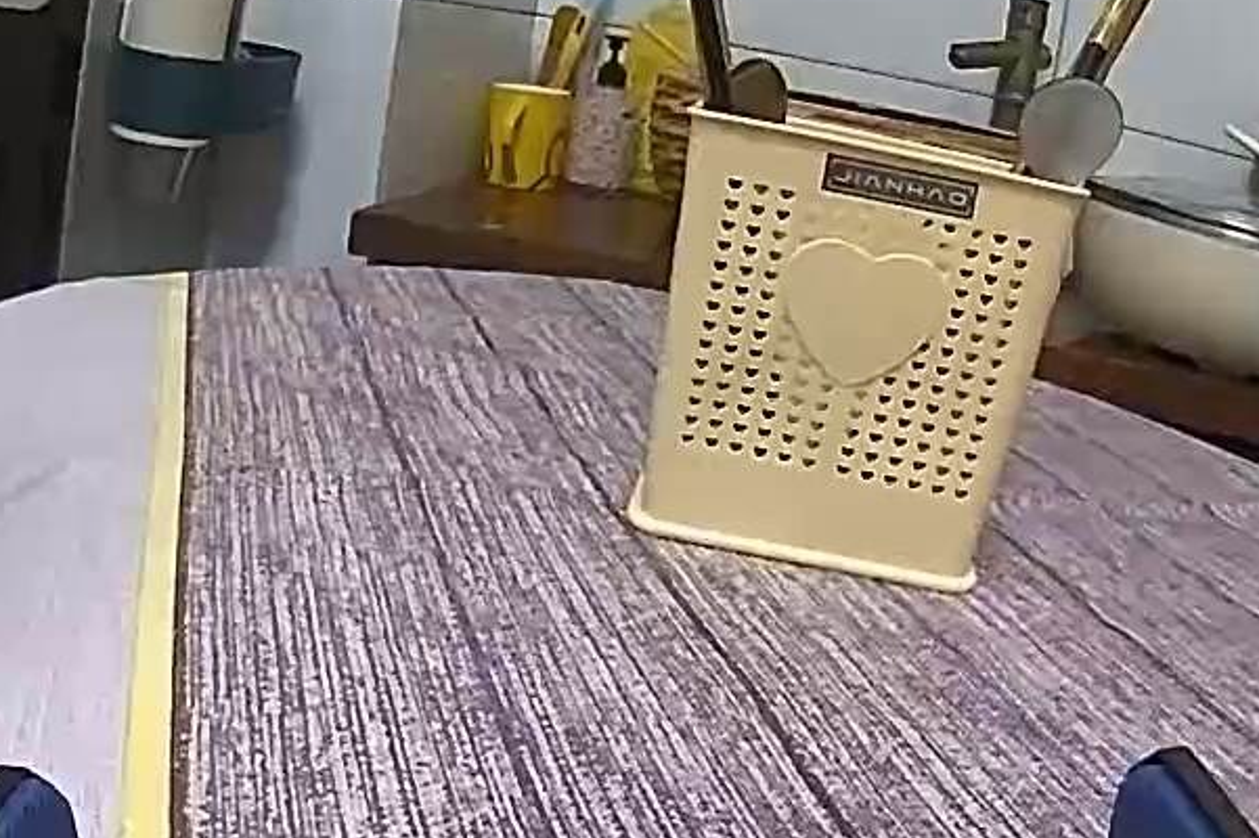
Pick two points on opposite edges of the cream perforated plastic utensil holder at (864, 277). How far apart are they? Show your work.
Real span: about 13.1 cm
Edges: (669, 306), (1032, 375)
Apparent span = sqrt((1032 - 669)^2 + (375 - 306)^2) = 369 px
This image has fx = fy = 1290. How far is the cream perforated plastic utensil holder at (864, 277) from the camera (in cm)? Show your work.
Distance from the camera = focal length * real span / apparent span = 1290 * 13.1 / 369 = 45.8 cm
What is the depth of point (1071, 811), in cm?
32.1
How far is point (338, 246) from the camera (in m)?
1.13
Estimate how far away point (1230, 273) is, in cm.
90.1
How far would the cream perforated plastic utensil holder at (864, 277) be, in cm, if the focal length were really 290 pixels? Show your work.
Distance from the camera = focal length * real span / apparent span = 290 * 13.1 / 369 = 10.3 cm
